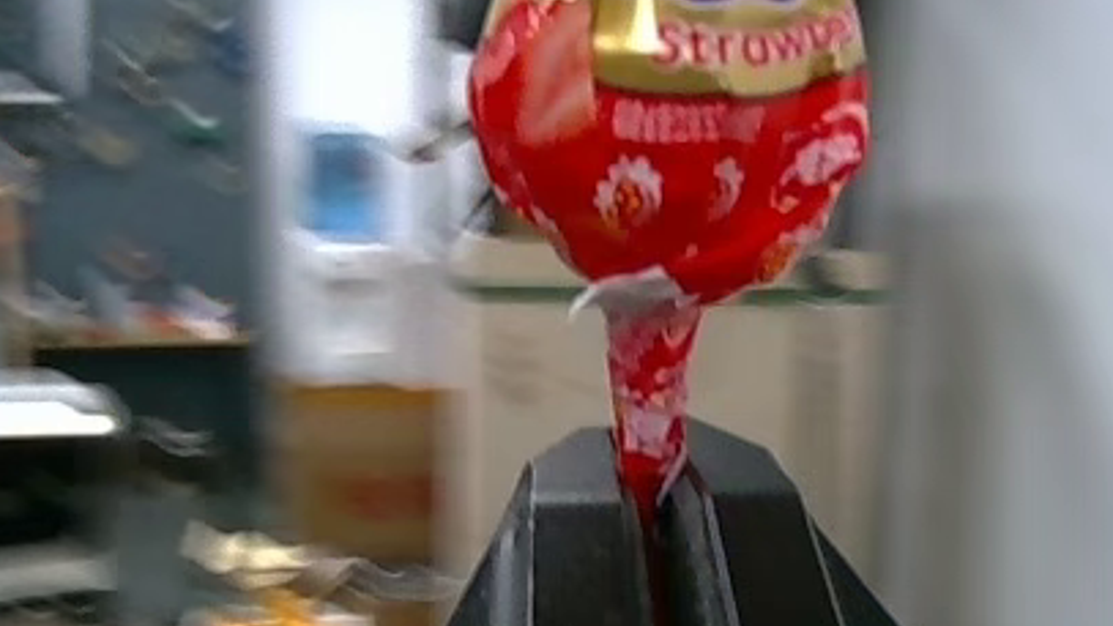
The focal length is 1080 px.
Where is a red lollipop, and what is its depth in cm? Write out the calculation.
Location: (668, 69)
Edge pixels: (537, 227), (864, 82)
Apparent span = sqrt((864 - 537)**2 + (227 - 82)**2) = 358 px
Actual span ~ 2.9 cm
Depth = focal length * actual span / apparent span = 1080 * 2.9 / 358 = 8.7 cm
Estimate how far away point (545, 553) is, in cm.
7.2
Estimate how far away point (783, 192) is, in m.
0.08
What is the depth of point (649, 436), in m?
0.09
